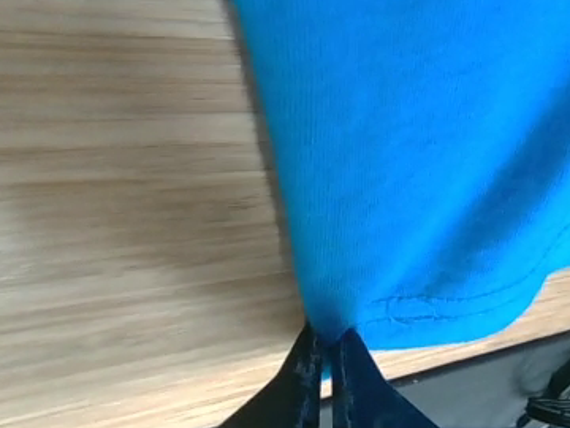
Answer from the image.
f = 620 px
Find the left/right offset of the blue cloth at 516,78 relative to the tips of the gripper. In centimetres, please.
Maybe 3.3 cm to the right.
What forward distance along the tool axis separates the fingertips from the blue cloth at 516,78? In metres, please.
Approx. 0.011 m.
